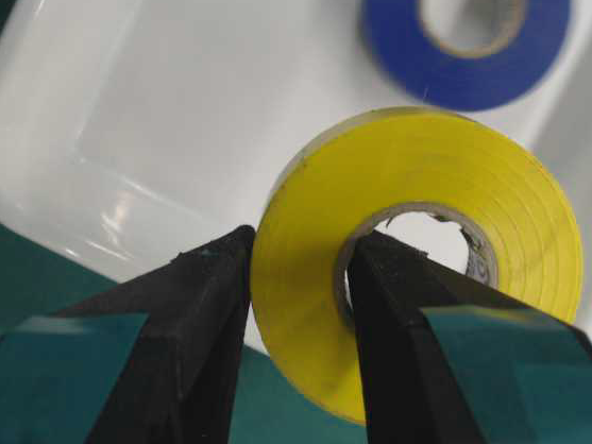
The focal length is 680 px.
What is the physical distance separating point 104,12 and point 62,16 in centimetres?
2.5

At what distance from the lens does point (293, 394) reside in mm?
281

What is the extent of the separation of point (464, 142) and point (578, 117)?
177 millimetres

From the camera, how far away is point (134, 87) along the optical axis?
0.26 meters

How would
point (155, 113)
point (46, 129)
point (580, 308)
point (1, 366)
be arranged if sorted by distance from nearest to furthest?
point (1, 366)
point (580, 308)
point (46, 129)
point (155, 113)

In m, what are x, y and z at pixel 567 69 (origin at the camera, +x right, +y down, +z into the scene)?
(0.107, -0.060, 0.266)

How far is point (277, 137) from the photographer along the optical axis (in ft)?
0.88

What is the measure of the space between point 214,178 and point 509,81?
0.12 meters

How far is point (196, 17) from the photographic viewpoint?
0.26 meters

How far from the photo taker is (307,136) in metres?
0.27

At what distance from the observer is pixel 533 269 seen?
4.69 inches

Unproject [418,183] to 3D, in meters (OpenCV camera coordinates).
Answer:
(0.021, -0.007, 0.116)

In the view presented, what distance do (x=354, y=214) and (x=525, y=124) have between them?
0.17 meters

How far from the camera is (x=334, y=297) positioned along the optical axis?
12.0 centimetres

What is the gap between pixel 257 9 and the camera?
0.859ft

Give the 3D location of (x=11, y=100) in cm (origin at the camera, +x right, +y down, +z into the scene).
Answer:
(-9.3, -4.0, 21.9)

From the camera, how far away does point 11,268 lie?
268 millimetres

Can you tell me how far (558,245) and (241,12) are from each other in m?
0.18

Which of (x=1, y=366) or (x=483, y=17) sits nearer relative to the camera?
(x=1, y=366)

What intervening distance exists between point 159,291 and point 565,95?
0.23m

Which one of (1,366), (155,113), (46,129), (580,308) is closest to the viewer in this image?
(1,366)

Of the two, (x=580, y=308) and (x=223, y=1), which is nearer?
(x=580, y=308)
